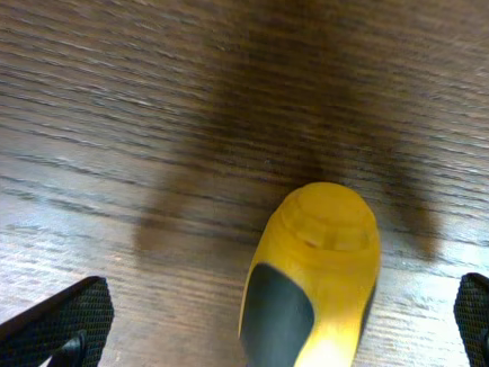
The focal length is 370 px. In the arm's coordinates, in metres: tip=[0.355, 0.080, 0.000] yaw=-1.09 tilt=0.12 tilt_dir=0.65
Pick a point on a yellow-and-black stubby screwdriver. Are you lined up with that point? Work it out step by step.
Yellow-and-black stubby screwdriver: at (316, 260)
Spot straight below the gripper: (282, 294)
Error right in the image ≈ 0.006 m
Error up in the image ≈ 0.023 m
Image right, in the arm's axes = (cos(yaw), sin(yaw)) = (cos(-1.09), sin(-1.09)) = (0.462, -0.887)
Image up, in the arm's axes = (-sin(yaw), cos(yaw)) = (0.887, 0.462)
Move = error right × image right + error up × image up = 0.006 × (0.462, -0.887) + 0.023 × (0.887, 0.462) = (0.023, 0.005) m
New position = tip + move = (0.355, 0.080) + (0.023, 0.005) = (0.378, 0.085) m
Length of the move = √(0.023² + 0.005²) = 0.024 m
Lined up (within 0.02 m)? 0.024 ≥ 0.02, so no
